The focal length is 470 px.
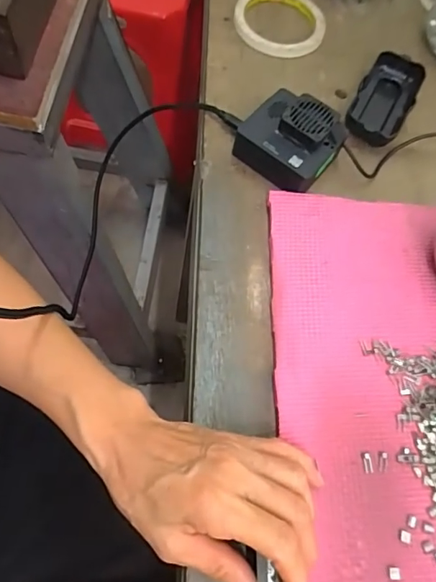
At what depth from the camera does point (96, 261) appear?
681 mm

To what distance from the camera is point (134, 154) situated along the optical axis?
94.5 cm

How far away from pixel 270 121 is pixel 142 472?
295mm

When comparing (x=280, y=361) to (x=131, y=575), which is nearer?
(x=280, y=361)

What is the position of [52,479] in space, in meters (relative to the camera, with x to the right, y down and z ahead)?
(-0.149, 0.168, 0.434)

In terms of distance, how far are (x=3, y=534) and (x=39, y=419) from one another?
0.10 meters

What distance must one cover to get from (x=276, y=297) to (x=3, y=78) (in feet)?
1.16

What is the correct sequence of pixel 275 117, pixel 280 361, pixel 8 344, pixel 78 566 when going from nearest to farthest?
pixel 8 344 → pixel 280 361 → pixel 275 117 → pixel 78 566

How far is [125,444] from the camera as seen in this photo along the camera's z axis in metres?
0.29

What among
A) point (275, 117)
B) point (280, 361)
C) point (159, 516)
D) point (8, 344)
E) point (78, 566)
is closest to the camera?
point (159, 516)

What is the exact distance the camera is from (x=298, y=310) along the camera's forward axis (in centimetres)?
37.3

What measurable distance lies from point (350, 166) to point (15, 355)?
1.085 feet

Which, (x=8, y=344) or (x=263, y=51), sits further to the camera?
(x=263, y=51)

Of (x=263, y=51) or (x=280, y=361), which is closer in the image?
(x=280, y=361)

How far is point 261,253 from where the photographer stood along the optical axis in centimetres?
39.5

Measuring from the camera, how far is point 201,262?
1.268 ft

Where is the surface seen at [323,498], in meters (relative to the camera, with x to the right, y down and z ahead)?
(0.069, 0.136, 0.322)

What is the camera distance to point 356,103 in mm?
454

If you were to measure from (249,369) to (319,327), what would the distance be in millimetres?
64

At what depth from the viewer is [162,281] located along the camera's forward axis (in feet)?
3.75

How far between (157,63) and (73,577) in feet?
2.90

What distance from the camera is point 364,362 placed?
36.1cm

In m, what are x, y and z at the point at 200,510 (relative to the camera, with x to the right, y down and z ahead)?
(-0.010, 0.118, 0.263)
